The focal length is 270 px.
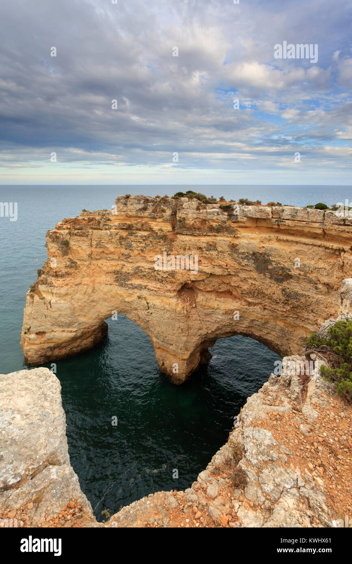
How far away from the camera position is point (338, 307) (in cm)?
1565

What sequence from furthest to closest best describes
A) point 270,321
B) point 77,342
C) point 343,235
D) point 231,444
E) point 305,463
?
1. point 77,342
2. point 270,321
3. point 343,235
4. point 231,444
5. point 305,463

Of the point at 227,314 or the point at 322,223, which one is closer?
the point at 322,223

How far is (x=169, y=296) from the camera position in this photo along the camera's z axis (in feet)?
73.6

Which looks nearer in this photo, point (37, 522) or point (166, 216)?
point (37, 522)

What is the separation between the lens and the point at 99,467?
54.5 ft

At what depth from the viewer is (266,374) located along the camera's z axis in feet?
82.1

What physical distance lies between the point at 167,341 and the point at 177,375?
3268 millimetres

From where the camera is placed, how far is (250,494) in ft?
24.2

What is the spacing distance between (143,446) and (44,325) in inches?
558

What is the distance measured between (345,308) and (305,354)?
11.8ft

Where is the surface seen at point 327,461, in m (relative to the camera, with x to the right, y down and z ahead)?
(4.36, 5.19, 7.84)

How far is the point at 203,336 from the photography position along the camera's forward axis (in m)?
23.3

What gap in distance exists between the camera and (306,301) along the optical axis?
60.8 feet

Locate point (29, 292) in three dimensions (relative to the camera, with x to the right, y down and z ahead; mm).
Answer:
(-13555, 961, 25250)

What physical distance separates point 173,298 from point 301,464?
1559cm

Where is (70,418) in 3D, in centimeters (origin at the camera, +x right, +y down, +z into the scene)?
(-780, 1011, 2006)

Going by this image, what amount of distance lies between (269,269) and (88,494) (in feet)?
57.9

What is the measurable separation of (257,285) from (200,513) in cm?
1508

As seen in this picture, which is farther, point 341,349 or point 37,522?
point 341,349

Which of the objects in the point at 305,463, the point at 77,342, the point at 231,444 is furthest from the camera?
the point at 77,342

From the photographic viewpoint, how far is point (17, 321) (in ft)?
104
